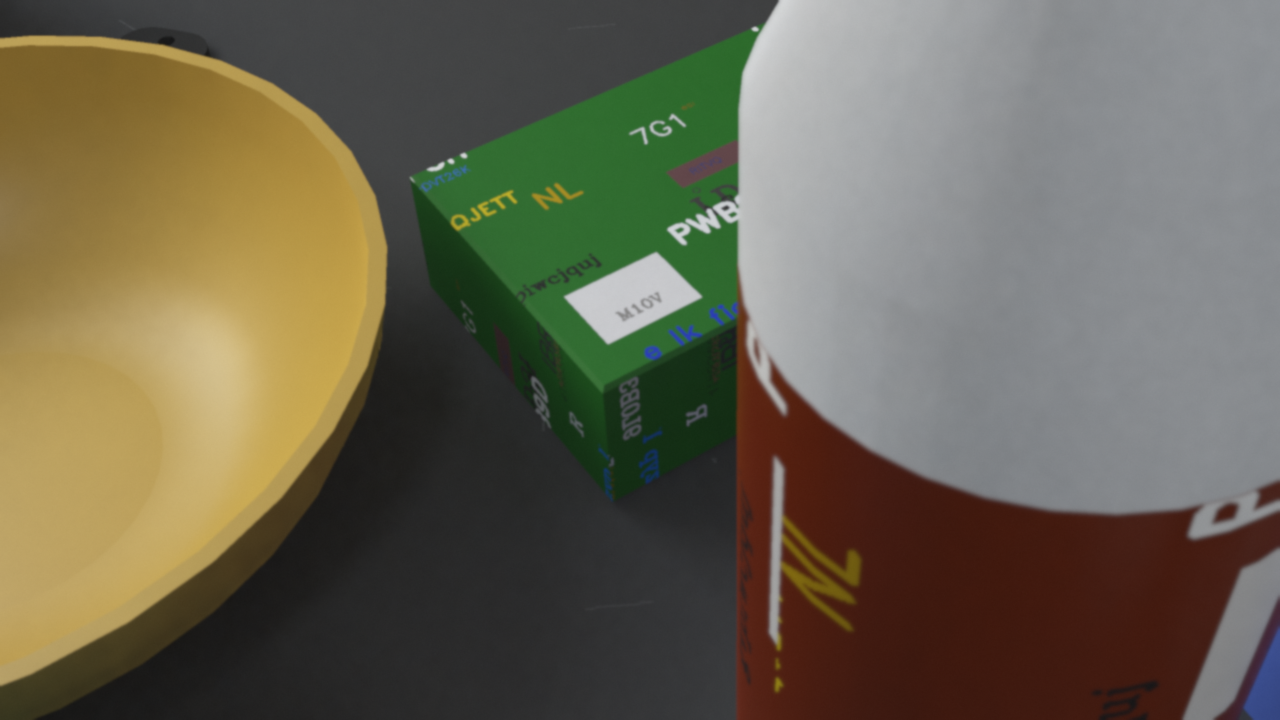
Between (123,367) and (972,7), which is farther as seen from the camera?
(123,367)

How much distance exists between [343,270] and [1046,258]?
0.589ft

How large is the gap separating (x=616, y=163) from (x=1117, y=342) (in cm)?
18.2

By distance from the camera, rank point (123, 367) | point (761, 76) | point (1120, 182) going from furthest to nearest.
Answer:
point (123, 367)
point (761, 76)
point (1120, 182)

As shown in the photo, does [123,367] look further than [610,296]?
Yes

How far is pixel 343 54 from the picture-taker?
1.203 feet

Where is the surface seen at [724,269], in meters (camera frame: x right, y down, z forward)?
(0.014, -0.015, 0.269)

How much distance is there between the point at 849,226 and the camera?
12.2 centimetres

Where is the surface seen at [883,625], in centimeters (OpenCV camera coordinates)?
(2.3, 2.5, 14.9)

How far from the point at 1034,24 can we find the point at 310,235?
0.644 ft

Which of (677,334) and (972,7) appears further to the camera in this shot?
(677,334)

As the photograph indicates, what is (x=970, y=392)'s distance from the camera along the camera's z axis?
0.401ft

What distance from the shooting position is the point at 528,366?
0.914 feet

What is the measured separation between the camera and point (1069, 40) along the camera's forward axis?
108 millimetres

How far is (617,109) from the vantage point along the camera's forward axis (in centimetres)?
30.0

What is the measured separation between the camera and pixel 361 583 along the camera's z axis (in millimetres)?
263

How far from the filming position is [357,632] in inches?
10.09

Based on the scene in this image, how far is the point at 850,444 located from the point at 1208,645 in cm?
4.1

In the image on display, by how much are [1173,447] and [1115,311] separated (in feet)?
0.049

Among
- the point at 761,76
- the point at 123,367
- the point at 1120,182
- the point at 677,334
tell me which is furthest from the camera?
the point at 123,367

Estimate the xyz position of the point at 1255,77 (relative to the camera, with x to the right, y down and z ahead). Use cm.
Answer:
(4.2, -1.9, 10.7)

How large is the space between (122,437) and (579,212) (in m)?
0.091

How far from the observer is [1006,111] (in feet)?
0.365
